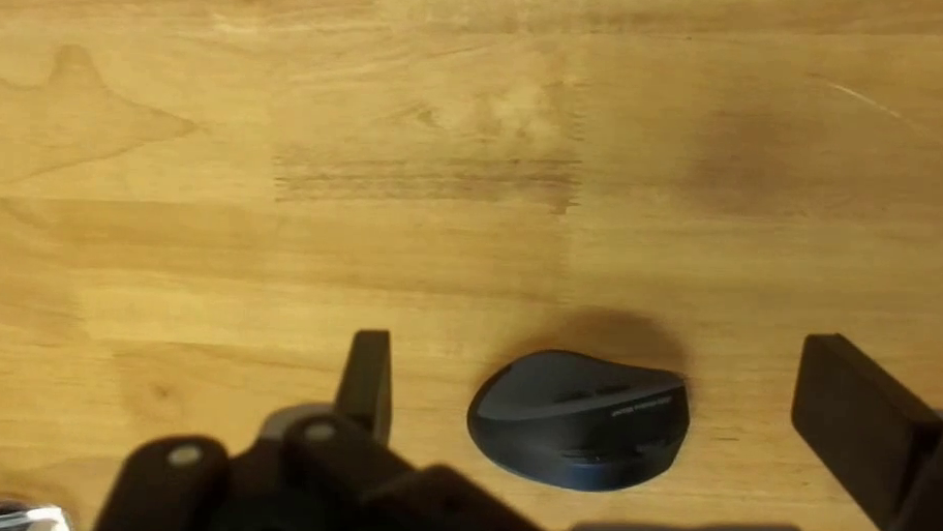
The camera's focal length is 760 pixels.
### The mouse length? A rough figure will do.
4 inches.

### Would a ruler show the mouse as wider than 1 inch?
Yes.

